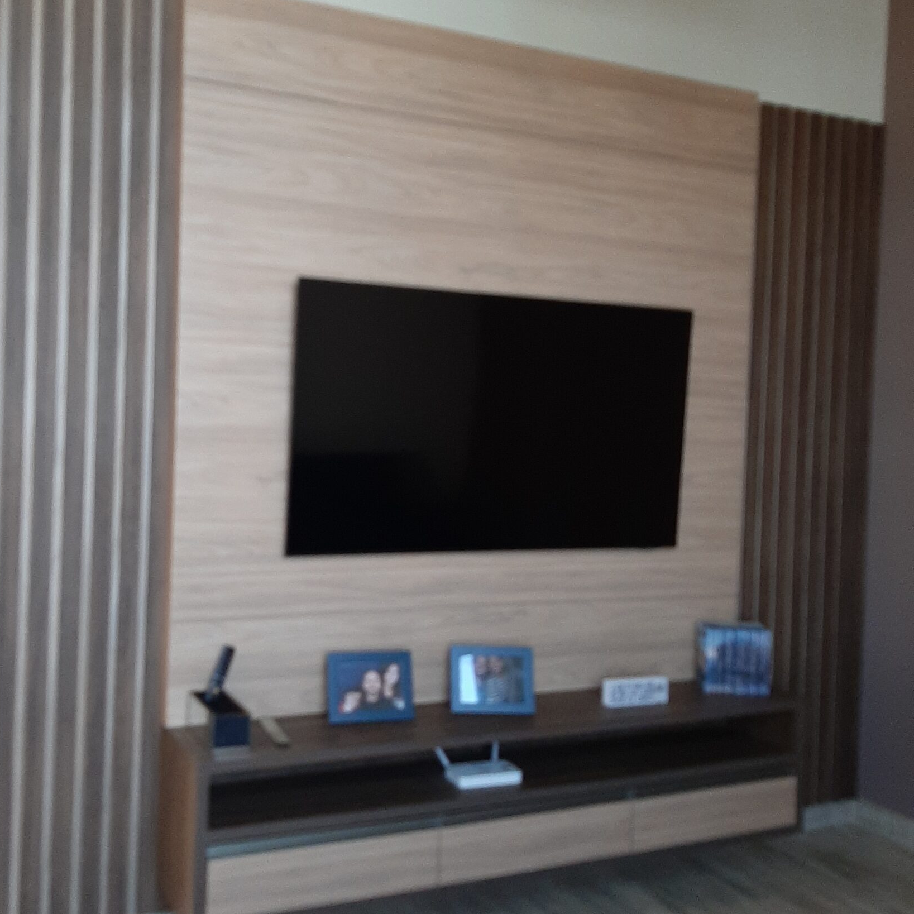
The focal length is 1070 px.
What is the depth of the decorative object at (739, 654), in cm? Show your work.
Endpoints: (697, 658), (772, 658)
Real span ≈ 23.6 cm
Span in the image = 772 − 697 = 75 px
Depth = focal length × real span / span in the image = 1070 × 23.6 / 75 = 336.7 cm
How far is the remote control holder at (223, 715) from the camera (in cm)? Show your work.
Endpoints: (219, 690), (241, 747)
Real span ≈ 14.9 cm
Span in the image = √((241 − 219)² + (747 − 690)²) = 61 px
Depth = focal length × real span / span in the image = 1070 × 14.9 / 61 = 261.4 cm
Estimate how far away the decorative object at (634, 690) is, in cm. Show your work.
Endpoints: (601, 693), (668, 690)
Real span ≈ 19.9 cm
Span in the image = √((668 − 601)² + (693 − 690)²) = 67 px
Depth = focal length × real span / span in the image = 1070 × 19.9 / 67 = 317.8 cm
